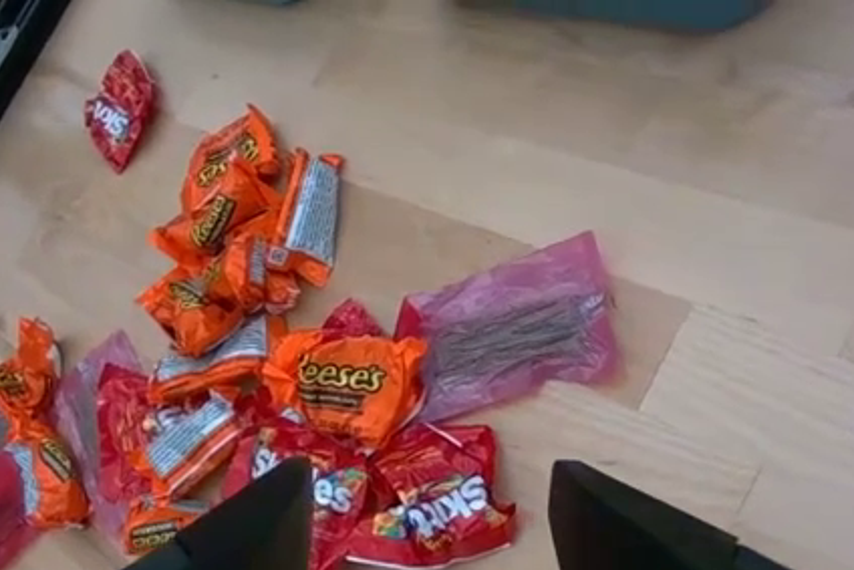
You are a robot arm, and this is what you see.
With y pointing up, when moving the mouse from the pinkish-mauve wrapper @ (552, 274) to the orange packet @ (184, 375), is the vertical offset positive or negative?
negative

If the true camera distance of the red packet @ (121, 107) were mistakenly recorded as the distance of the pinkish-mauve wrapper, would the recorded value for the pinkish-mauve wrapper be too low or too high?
too high

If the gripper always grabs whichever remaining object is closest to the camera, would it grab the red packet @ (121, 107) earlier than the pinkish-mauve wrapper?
no

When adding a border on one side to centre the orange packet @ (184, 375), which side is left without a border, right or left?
right

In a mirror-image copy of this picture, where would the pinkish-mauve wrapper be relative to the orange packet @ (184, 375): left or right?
left

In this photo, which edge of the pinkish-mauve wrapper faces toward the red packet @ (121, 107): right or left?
left

